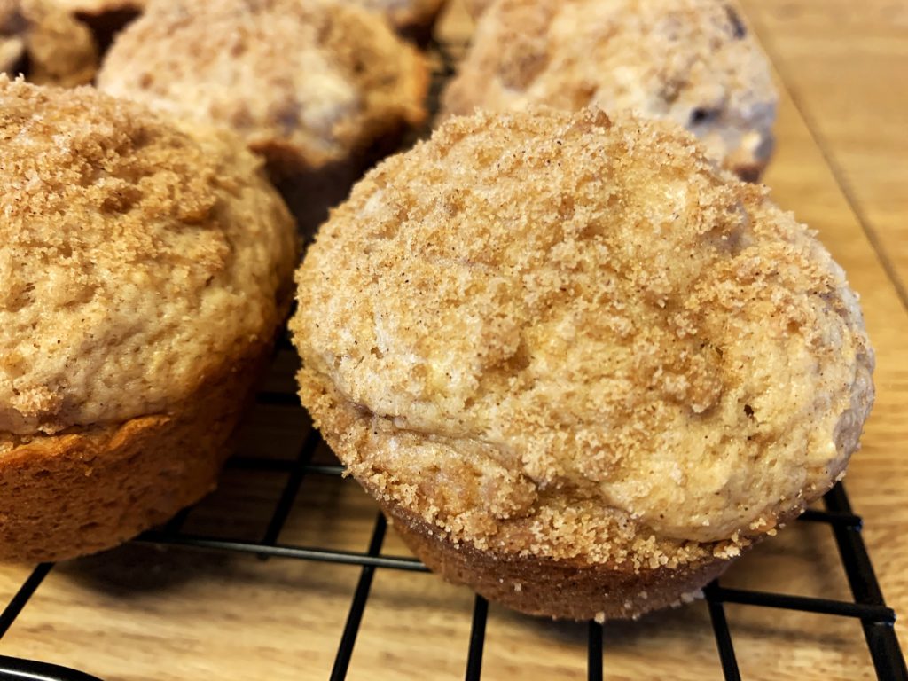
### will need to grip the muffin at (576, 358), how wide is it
around 7.5 centimetres

